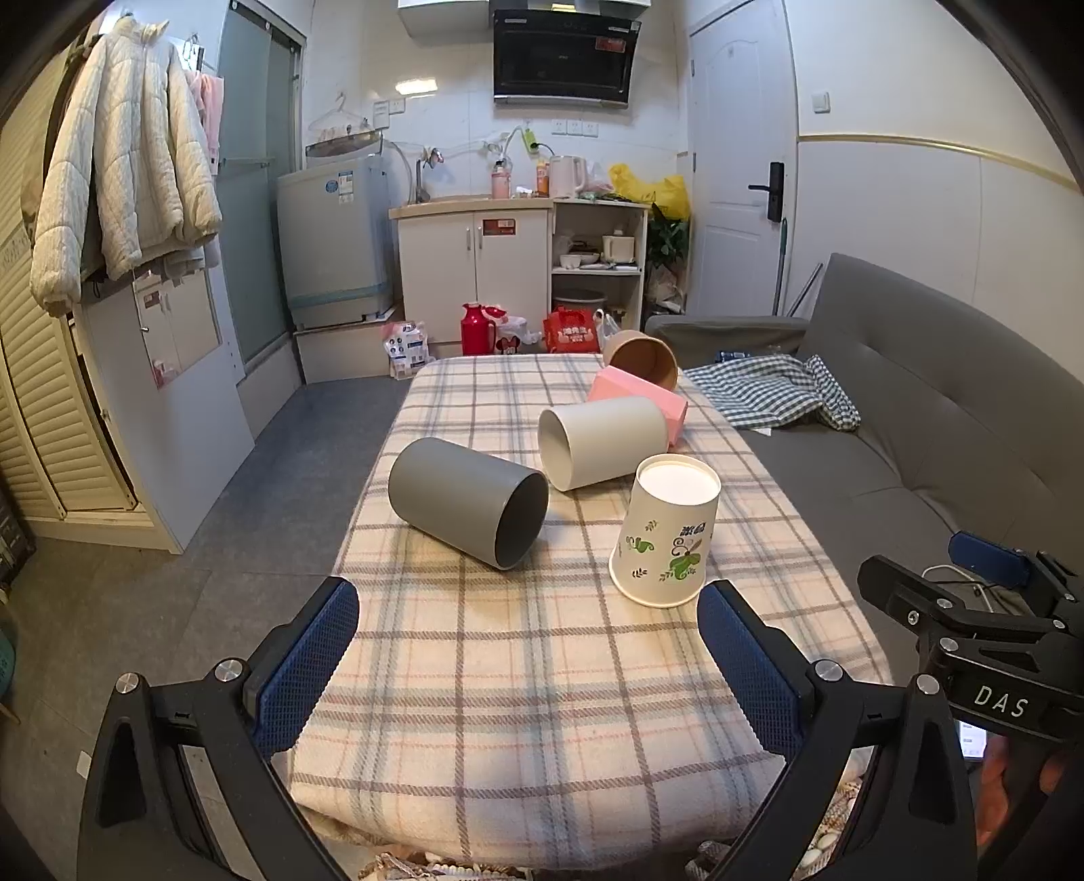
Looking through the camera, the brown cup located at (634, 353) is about 51cm away.
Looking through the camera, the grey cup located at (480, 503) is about 26cm away.
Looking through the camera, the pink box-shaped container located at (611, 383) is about 42cm away.
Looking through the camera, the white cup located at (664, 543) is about 24cm away.
